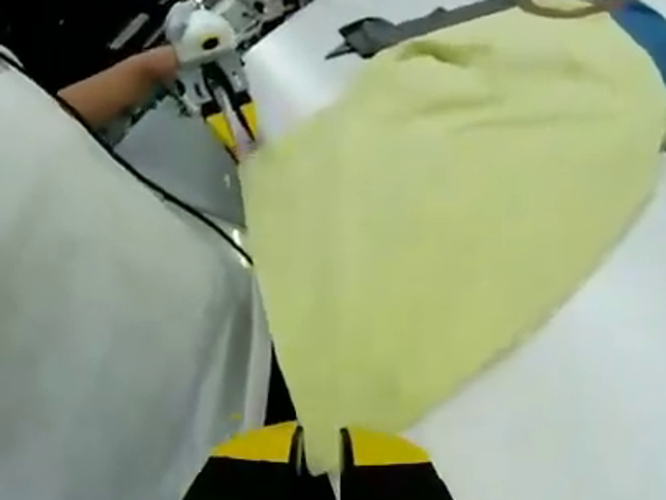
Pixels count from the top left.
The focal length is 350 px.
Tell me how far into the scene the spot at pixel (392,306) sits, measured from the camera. 0.170 meters
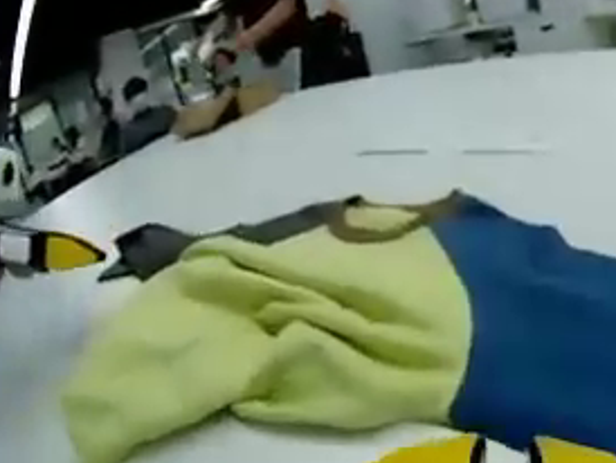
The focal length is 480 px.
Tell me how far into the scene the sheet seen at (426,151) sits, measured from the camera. 0.544 meters
